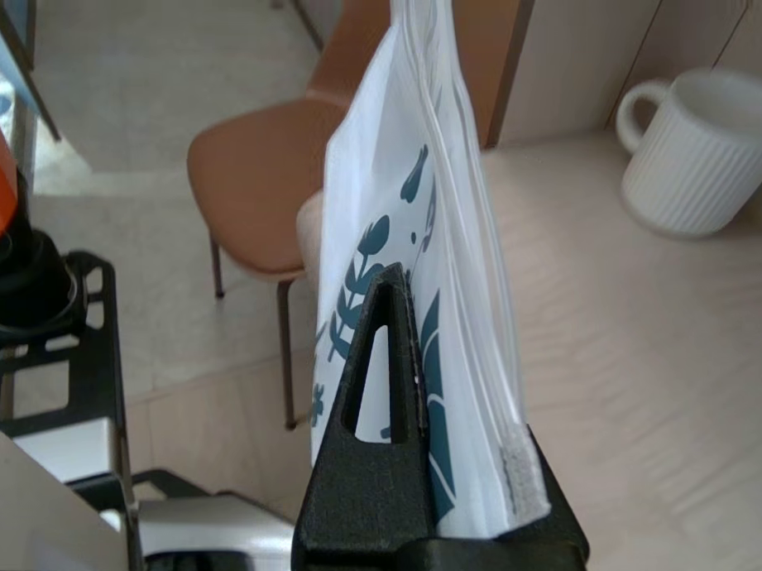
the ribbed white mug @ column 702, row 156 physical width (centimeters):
12.4
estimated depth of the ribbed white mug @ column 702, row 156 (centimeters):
36.8
